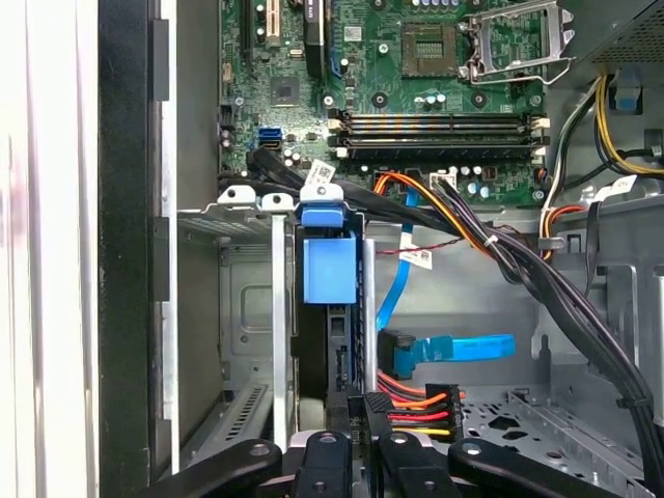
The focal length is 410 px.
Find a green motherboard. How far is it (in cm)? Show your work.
Pixel: (395, 54)
Edge pixels: (220, 103), (543, 103)
Apparent span = 543 - 220 = 323 px
Physical span ≈ 24.4 cm
Depth = focal length * physical span / apparent span = 410 * 24.4 / 323 = 31.0 cm
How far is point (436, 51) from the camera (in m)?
0.31
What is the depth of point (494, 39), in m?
0.31
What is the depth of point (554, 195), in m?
0.30
